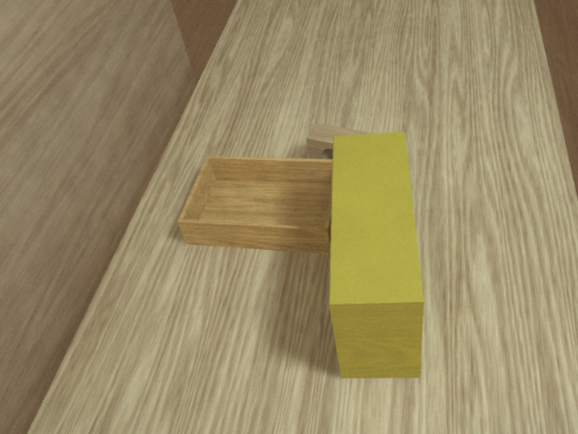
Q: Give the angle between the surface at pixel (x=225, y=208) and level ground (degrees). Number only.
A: 0
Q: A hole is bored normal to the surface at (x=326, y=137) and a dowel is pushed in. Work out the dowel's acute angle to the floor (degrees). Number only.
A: 89
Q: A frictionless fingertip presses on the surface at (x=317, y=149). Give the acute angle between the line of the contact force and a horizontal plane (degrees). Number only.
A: 0
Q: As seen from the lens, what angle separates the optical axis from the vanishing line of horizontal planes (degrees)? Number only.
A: 46
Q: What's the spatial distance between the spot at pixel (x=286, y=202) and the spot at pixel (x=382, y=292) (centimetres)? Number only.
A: 26.2
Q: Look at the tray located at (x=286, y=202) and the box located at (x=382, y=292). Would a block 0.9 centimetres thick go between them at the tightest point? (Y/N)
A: N
